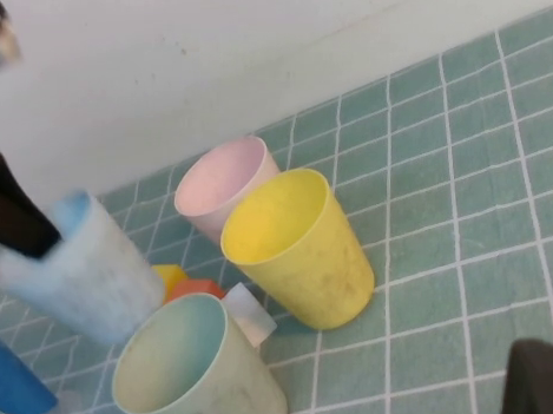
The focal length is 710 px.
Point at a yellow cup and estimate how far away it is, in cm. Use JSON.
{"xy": [314, 263], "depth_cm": 43.2}
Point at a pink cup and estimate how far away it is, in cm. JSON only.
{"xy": [226, 172], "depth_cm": 56.8}
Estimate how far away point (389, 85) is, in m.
0.659
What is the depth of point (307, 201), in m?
0.483
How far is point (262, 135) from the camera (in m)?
0.719
